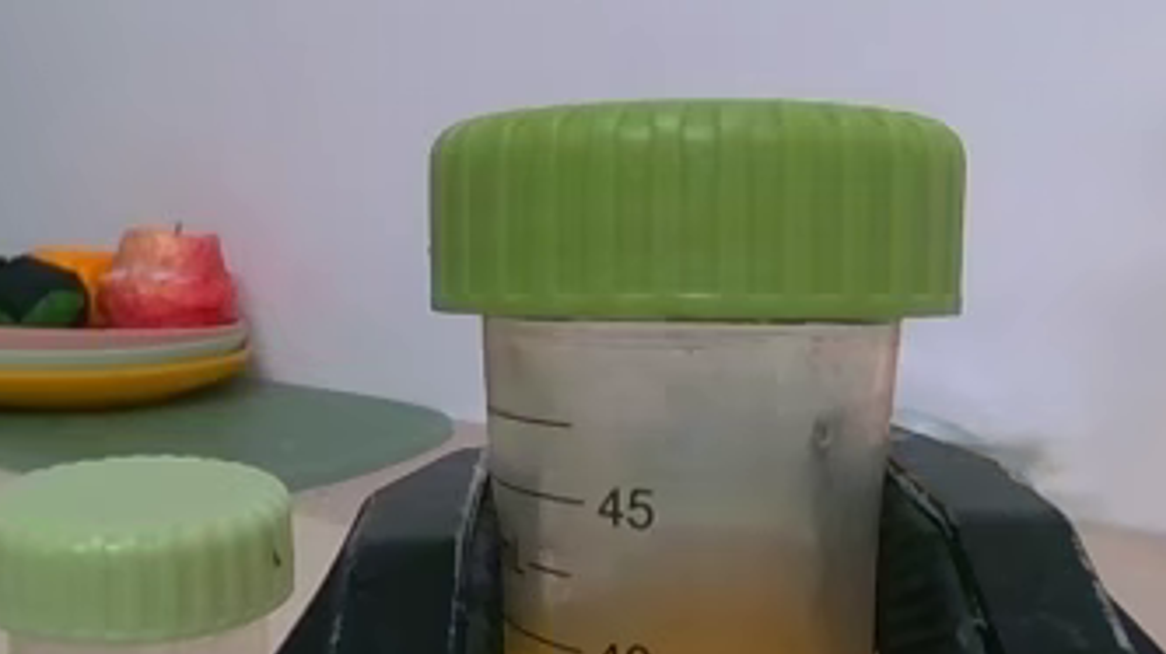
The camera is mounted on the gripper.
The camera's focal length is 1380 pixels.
Can you estimate how long the green cap at <604, 211> is, in centimeters? Number only.
3.3

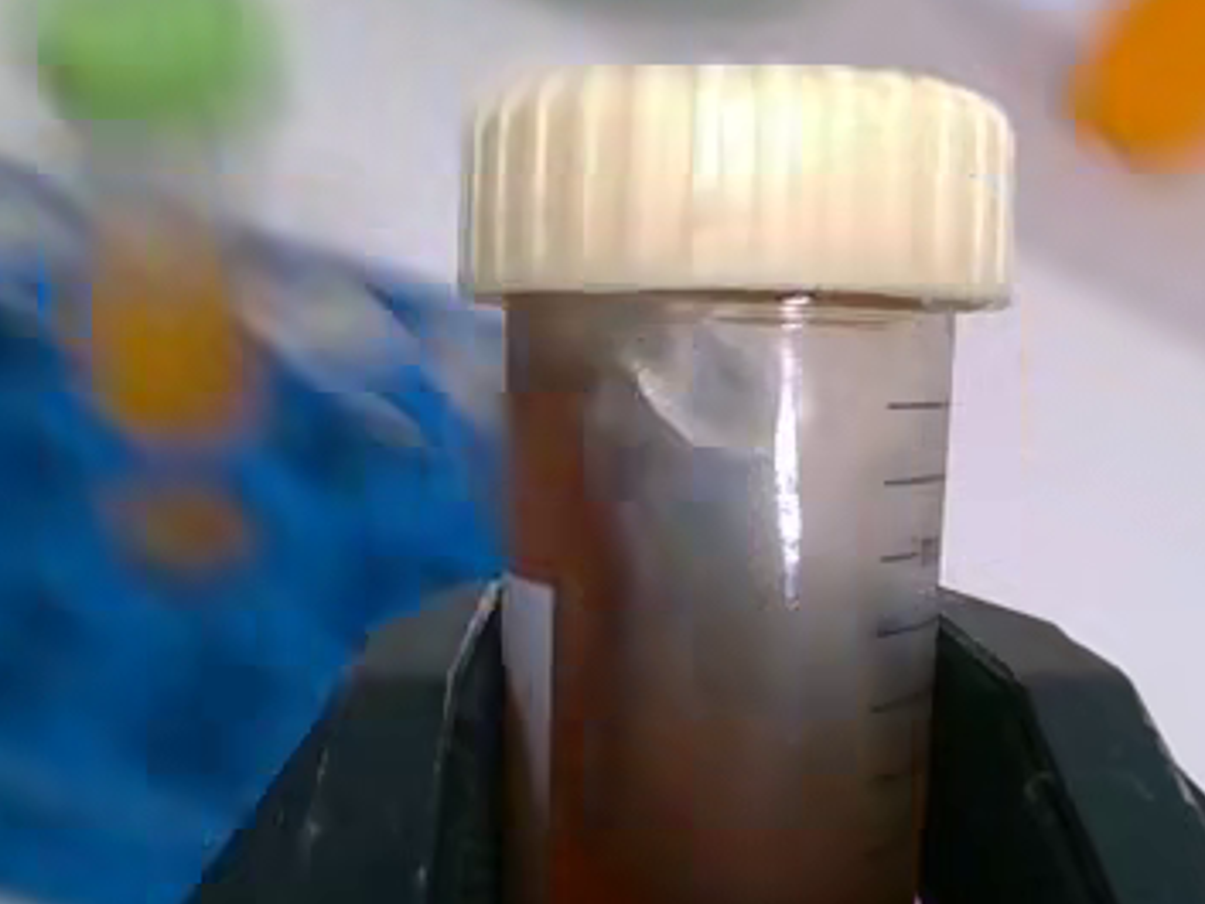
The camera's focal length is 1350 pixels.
Can you estimate how long the cream cap at <619, 179> is, in centimeters? Number only.
3.2

